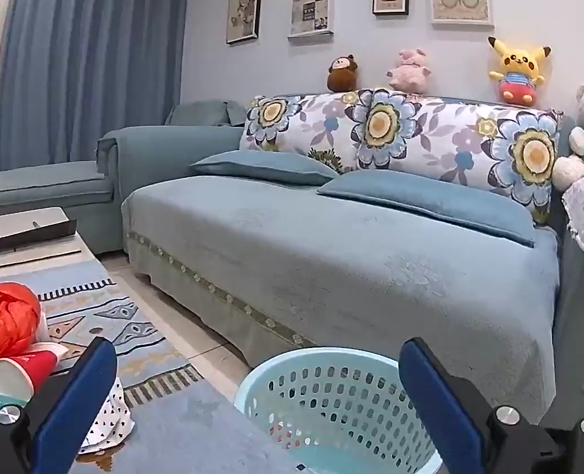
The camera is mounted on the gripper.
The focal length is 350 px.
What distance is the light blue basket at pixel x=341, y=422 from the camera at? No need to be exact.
20 in
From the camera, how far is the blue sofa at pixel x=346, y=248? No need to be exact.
28 in
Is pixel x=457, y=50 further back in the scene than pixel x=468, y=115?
Yes
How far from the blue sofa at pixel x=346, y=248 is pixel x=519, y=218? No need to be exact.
20 in
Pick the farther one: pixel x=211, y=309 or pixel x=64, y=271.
Pixel x=211, y=309
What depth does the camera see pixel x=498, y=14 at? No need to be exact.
40 in
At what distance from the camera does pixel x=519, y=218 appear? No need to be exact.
31 in
